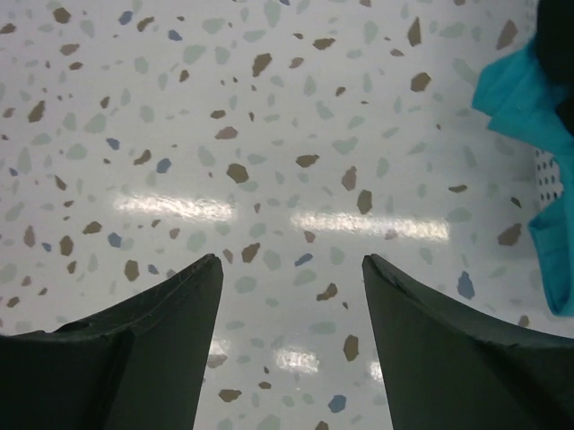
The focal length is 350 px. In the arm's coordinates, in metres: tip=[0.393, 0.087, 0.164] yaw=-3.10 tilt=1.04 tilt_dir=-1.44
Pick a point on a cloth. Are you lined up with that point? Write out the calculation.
Cloth: at (517, 94)
Spot straight below the gripper: (319, 269)
Offset right in the image ≈ 0.119 m
Offset up in the image ≈ 0.093 m
Image right, in the arm's axes = (cos(yaw), sin(yaw)) = (cos(-3.10), sin(-3.10)) = (-0.999, -0.042)
Image up, in the arm's axes = (-sin(yaw), cos(yaw)) = (0.042, -0.999)
Move = offset right · image right + offset up · image up = 0.119 · (-0.999, -0.042) + 0.093 · (0.042, -0.999) = (-0.115, -0.098) m
Target = tip + move = (0.393, 0.087) + (-0.115, -0.098) = (0.278, -0.011) m
Distance to move = √((-0.115)² + (-0.098)²) = 0.151 m
Lined up (within 0.02 m)? 0.151 ≥ 0.02, so no
